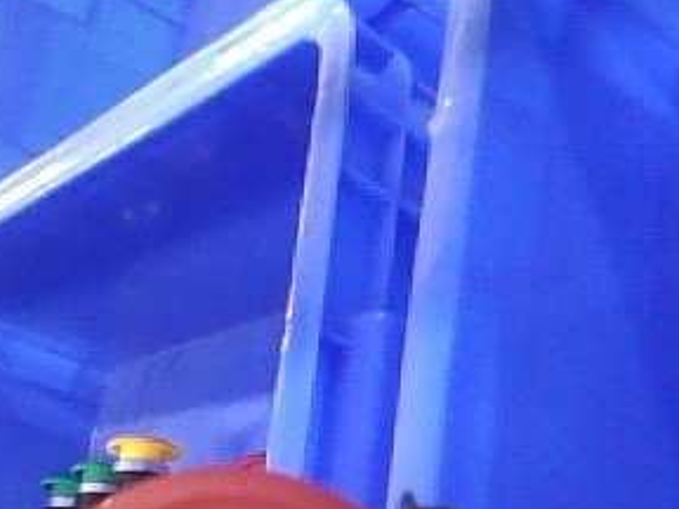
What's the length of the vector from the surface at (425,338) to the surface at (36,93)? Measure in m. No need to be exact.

0.54

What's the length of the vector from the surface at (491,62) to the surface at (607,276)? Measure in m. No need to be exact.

0.07

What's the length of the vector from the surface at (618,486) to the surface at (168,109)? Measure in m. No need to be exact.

0.23

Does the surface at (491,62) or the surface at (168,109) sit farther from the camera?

surface at (168,109)

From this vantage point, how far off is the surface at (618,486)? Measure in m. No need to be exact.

0.30

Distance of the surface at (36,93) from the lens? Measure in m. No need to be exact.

0.76

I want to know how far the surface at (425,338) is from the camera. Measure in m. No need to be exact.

0.29

